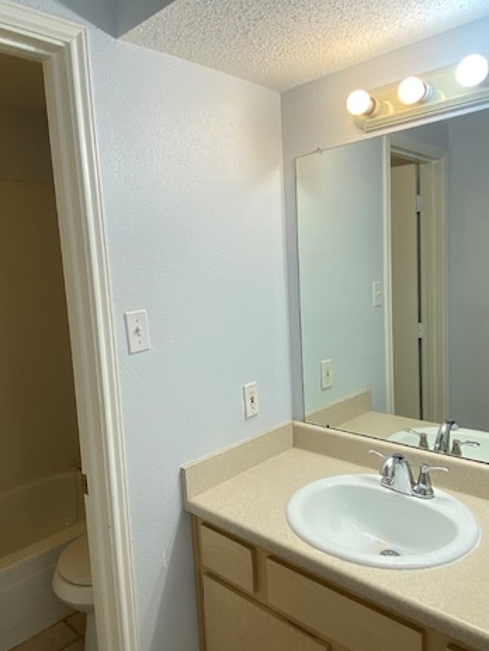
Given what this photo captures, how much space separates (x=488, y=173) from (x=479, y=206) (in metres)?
0.09

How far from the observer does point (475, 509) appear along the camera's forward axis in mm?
1320

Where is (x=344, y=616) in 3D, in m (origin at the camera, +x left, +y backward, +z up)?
(-0.23, -1.12, -0.66)

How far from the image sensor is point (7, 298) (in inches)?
100

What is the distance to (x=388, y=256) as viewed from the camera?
164cm

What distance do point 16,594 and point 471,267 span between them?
2137 mm

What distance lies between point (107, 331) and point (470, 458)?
43.1 inches

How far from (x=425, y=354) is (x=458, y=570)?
2.21ft

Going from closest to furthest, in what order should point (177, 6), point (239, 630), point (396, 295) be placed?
point (177, 6) < point (239, 630) < point (396, 295)

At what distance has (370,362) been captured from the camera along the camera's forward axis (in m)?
1.72

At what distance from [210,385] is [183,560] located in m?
0.55

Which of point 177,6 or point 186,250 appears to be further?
point 186,250

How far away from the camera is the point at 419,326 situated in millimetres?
1594

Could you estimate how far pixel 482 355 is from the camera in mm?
1456

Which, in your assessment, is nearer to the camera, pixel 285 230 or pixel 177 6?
pixel 177 6

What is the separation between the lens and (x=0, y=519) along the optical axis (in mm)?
2527

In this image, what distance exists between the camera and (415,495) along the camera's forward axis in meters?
1.38

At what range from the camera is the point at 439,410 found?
153cm

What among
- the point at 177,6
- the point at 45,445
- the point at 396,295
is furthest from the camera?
the point at 45,445

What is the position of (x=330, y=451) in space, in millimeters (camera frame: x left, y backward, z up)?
(-292, -1692, -430)

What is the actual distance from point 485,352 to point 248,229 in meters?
0.81

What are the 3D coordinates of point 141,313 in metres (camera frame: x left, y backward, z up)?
(0.28, -1.31, 0.03)

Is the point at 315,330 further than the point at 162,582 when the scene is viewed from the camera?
Yes
